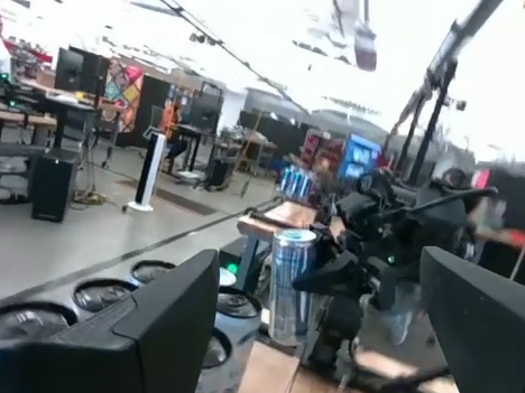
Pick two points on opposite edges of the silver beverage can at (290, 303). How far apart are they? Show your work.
Actual span ~ 14.6 cm
Opposite edges: (288, 345), (294, 230)
Span in pixels = sqrt((294 - 288)**2 + (345 - 230)**2) = 115 px
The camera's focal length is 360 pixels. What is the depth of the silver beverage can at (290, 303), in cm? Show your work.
Distance = focal length * actual span / span in pixels = 360 * 14.6 / 115 = 45.7 cm
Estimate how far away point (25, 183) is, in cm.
354.1
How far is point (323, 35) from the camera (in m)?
5.282
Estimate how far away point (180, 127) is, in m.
5.574
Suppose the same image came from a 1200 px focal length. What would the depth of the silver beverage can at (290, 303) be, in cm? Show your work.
Distance = focal length * actual span / span in pixels = 1200 * 14.6 / 115 = 152.3 cm
